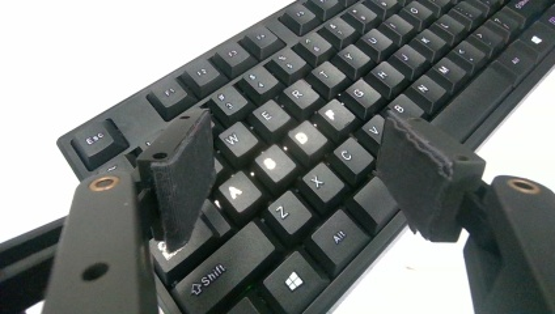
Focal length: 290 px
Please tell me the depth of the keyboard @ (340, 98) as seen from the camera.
0.139 metres
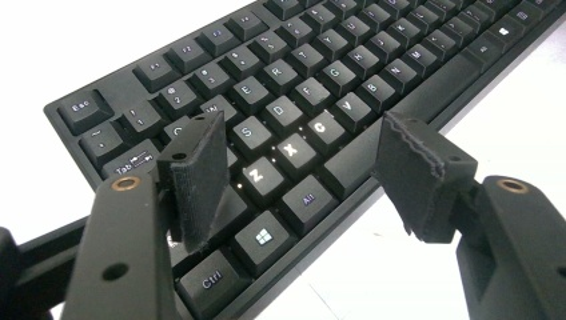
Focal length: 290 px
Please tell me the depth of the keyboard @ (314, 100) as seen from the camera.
0.139 metres
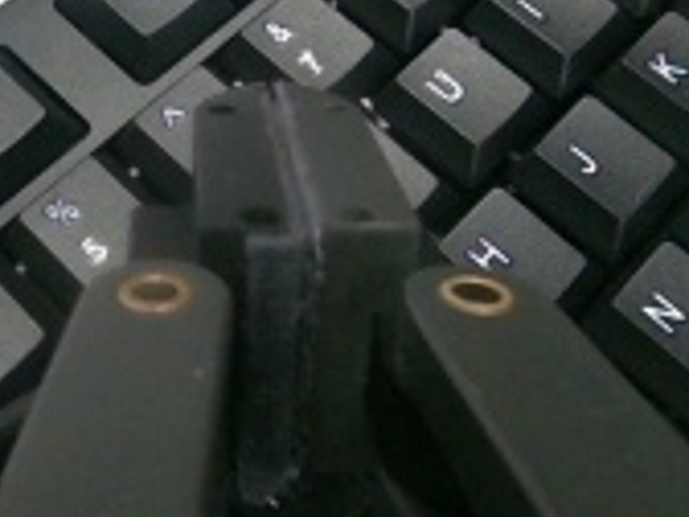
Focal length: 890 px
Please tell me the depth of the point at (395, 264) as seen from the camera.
0.081 metres
